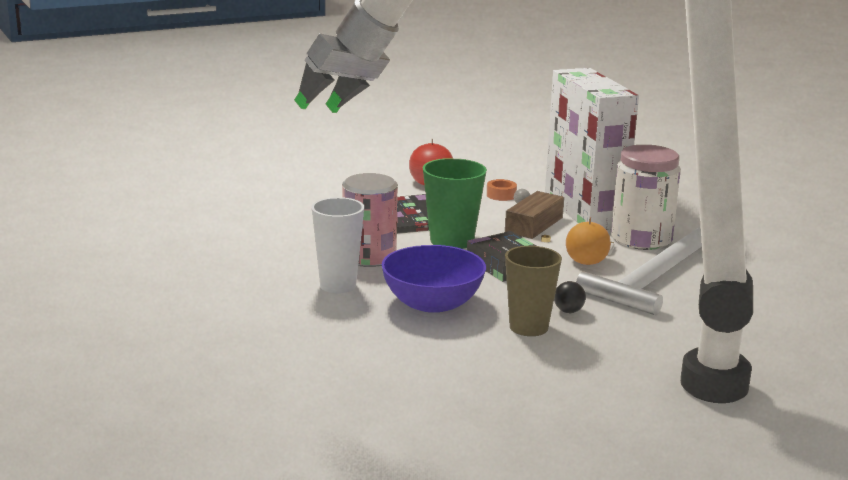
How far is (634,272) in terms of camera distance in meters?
1.53

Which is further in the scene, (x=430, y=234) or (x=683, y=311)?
(x=430, y=234)

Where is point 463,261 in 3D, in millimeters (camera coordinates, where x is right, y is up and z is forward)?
(50, -27, 1515)

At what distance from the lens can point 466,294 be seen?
56.43 inches

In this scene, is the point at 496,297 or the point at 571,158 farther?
the point at 571,158

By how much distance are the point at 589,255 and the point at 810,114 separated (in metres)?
0.94

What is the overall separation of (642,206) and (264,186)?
59.7 centimetres

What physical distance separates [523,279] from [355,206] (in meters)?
0.26

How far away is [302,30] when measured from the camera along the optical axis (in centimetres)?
286.2

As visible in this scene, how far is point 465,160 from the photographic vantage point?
166.8cm

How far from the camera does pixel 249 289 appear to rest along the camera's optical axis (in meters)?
1.51

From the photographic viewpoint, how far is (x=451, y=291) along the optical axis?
141.6cm

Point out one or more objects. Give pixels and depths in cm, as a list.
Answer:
- jar [646,196]: 162.5 cm
- hammer [641,277]: 152.1 cm

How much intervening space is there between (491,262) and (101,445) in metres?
0.59

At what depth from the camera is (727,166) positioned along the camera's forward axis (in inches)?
46.91

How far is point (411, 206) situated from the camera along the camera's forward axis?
176.7 centimetres

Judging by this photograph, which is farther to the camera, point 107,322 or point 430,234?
point 430,234

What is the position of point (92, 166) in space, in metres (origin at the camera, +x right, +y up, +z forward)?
(-0.539, 0.119, 1.925)
